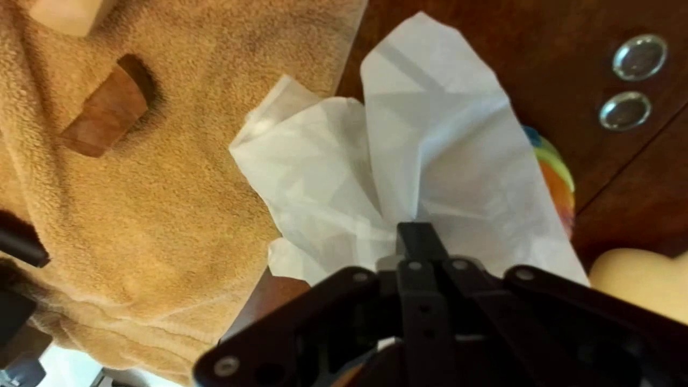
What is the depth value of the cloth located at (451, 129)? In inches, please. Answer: around 6.4 inches
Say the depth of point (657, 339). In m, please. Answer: around 0.093 metres
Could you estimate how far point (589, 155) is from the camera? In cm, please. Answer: around 20.2 centimetres
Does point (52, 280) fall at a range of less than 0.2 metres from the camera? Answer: no
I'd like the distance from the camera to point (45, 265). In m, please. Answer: around 0.347 metres
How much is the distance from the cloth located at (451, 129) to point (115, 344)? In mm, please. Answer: around 450 millimetres
